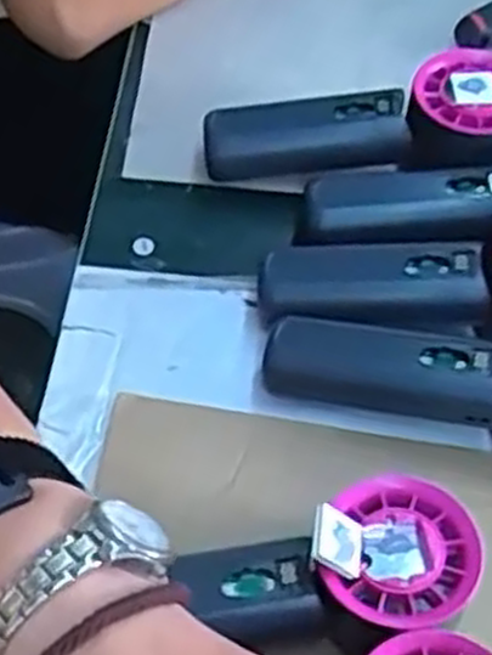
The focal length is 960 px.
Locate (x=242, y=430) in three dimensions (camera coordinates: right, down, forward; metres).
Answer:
(-0.002, 0.046, 0.422)

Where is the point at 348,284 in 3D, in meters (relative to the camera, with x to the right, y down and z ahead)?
(0.045, -0.019, 0.437)

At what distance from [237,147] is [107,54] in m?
0.186

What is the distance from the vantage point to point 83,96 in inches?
26.42

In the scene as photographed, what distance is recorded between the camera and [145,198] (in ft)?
1.662

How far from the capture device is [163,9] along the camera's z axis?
0.566 metres

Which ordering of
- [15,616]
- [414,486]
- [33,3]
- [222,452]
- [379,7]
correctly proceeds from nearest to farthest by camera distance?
[15,616]
[414,486]
[222,452]
[33,3]
[379,7]

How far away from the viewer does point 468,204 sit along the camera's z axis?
461 mm

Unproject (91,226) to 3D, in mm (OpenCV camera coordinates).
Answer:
(-79, -51, 488)

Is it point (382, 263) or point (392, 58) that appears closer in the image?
point (382, 263)

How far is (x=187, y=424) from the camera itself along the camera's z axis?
0.424 metres

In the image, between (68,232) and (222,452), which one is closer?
(222,452)

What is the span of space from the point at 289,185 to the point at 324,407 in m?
0.133

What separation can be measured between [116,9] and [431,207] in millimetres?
217

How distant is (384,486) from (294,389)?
83 mm

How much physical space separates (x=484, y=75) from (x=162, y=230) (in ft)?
0.570

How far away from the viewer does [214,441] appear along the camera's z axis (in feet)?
1.375

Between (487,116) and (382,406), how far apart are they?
157 mm

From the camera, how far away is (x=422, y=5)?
60.3 centimetres

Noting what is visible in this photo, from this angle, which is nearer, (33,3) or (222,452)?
(222,452)

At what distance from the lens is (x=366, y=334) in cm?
42.1

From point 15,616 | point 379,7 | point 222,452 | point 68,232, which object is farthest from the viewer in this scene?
point 68,232

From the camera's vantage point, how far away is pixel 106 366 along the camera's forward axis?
0.440 meters
